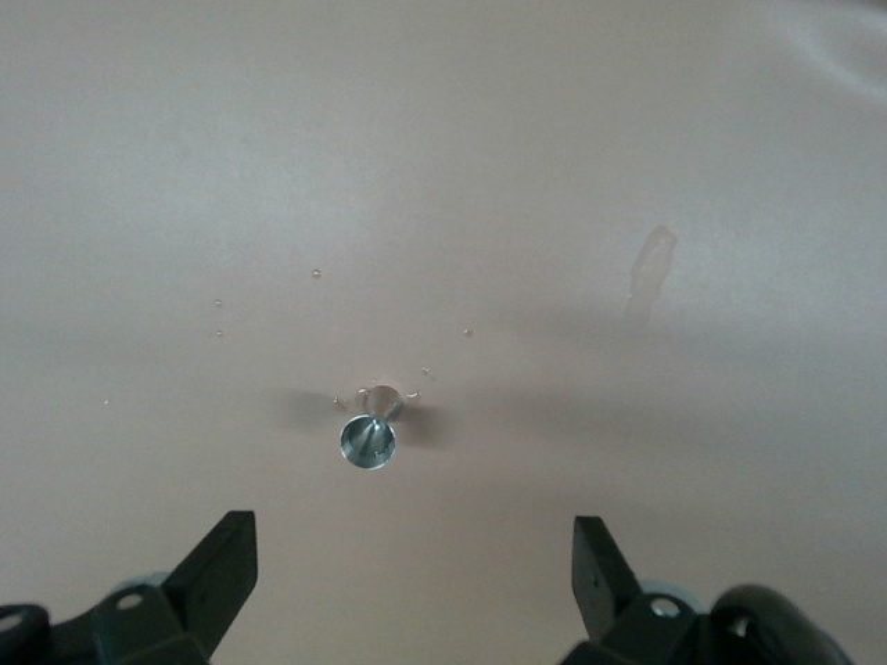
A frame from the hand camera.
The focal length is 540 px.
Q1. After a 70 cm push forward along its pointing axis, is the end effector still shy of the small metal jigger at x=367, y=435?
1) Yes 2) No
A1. 2

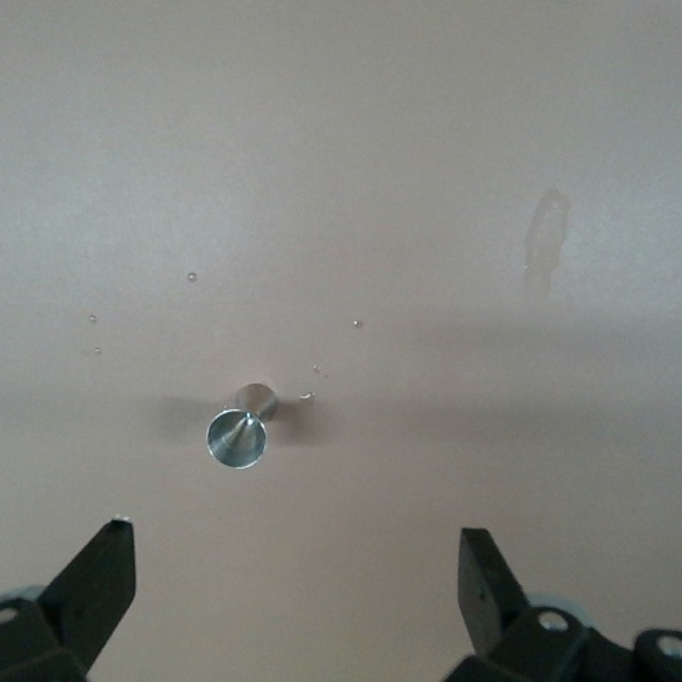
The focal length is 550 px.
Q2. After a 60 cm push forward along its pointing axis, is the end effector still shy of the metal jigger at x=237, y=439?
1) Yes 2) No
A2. 2

